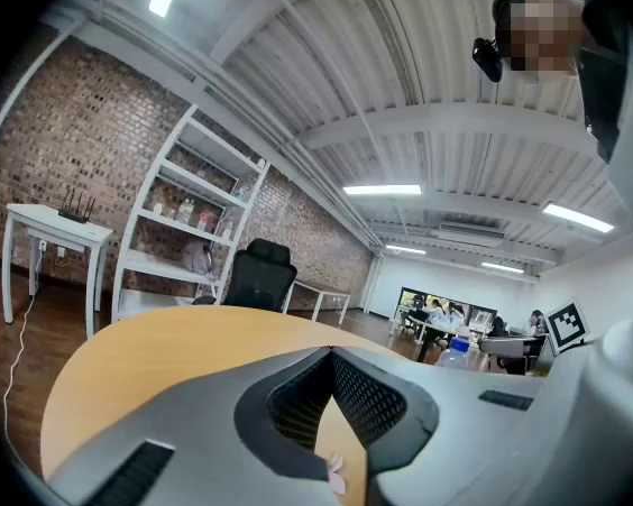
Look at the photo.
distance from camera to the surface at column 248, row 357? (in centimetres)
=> Approximately 38.2 centimetres.
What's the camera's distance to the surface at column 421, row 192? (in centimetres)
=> Approximately 179.8 centimetres.
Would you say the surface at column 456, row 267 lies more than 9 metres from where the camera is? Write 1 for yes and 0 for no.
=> 0
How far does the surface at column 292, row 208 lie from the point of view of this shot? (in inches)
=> Approximately 109.5 inches.
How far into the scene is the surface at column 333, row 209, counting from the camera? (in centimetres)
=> Approximately 358.7 centimetres.
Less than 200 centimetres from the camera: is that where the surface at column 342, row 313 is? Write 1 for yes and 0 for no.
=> 0
